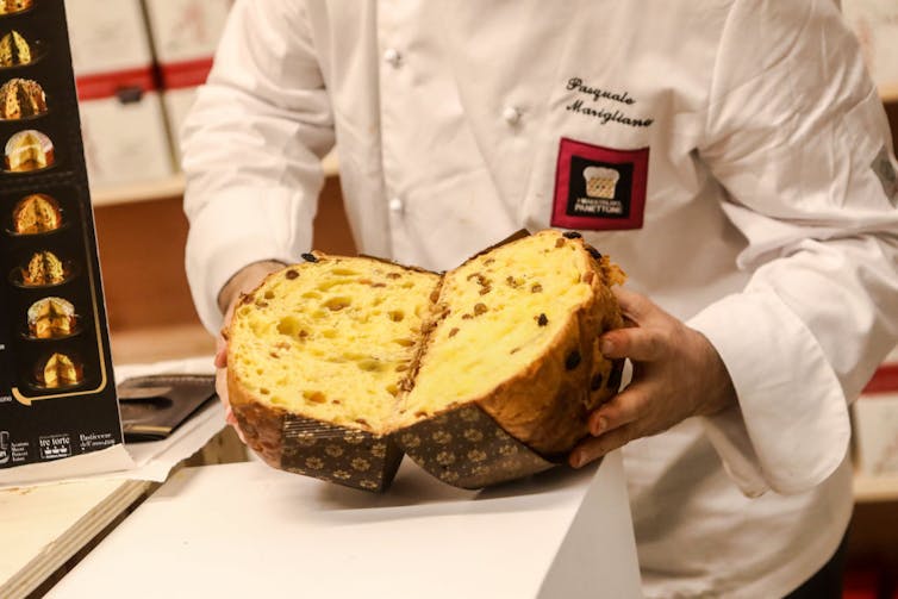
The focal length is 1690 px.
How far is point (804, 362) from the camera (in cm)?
138.9
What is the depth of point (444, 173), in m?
1.57
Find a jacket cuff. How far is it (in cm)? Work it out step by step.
Position in the image: (773, 397)
Opposite edges: (747, 292), (799, 492)
Size in pixels = sqrt((799 - 747)**2 + (492 - 292)**2) = 207 px
True size ~ 17.0 cm
Distance = focal length * true size / size in pixels = 1690 * 17.0 / 207 = 138.8 cm
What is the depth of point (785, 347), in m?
1.38
